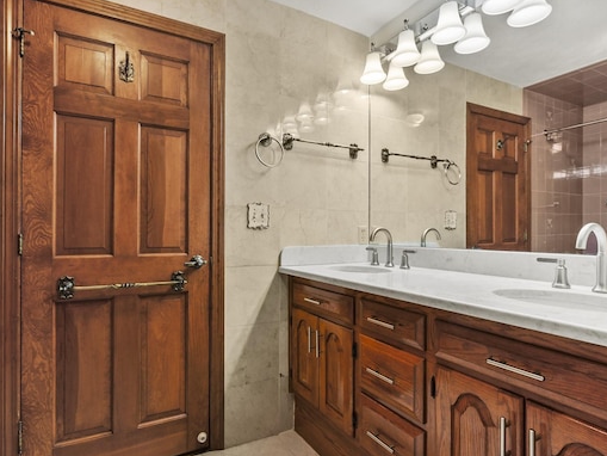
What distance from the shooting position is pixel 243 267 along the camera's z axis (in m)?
1.85

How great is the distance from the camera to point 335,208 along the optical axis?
218 cm

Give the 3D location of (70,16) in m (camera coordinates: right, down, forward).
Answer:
(-1.01, -0.92, 1.43)

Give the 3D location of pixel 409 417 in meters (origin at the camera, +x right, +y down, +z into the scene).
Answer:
(0.36, 0.65, 1.21)

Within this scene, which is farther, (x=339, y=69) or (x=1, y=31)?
(x=339, y=69)

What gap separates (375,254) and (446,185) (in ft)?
1.95

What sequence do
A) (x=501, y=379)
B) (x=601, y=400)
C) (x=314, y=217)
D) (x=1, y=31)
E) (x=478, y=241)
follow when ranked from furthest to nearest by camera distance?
(x=314, y=217) → (x=478, y=241) → (x=1, y=31) → (x=501, y=379) → (x=601, y=400)

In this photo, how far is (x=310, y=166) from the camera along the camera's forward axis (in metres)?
2.08

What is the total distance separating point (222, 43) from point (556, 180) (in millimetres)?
1666

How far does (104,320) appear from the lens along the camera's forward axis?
150cm

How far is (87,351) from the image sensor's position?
1.46m

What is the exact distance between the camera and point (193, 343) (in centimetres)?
170

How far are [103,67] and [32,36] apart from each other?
270 millimetres

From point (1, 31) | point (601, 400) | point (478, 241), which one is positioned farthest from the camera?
point (478, 241)

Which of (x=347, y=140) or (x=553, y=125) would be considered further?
(x=347, y=140)

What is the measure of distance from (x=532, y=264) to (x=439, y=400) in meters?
0.79

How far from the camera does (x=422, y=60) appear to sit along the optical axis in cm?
207

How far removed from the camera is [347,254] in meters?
2.21

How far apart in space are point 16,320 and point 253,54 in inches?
67.1

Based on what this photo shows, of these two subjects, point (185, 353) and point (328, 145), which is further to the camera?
point (328, 145)

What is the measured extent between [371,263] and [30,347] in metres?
1.84

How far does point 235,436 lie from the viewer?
1.79m

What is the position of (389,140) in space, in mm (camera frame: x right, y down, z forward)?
(545, -564, 2294)
